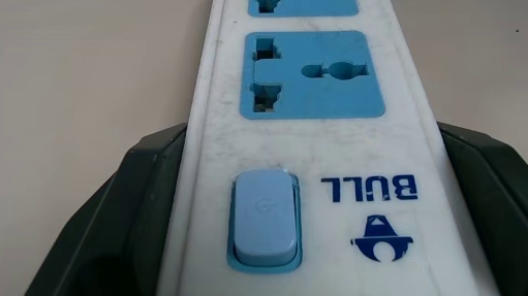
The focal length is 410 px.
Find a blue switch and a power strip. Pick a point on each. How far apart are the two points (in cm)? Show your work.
Blue switch: at (265, 224), depth: about 6.9 cm
Power strip: at (322, 225), depth: about 7.2 cm
Difference across the image: about 1.0 cm
Depth difference = 7.2 - 6.9 = 0.3 cm
Total distance = sqrt(difference across the image^2 + depth difference^2) = sqrt(1.0^2 + 0.3^2) = 1.0 cm
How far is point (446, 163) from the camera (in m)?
0.081
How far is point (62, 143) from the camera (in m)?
0.134
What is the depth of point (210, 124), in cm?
8.9
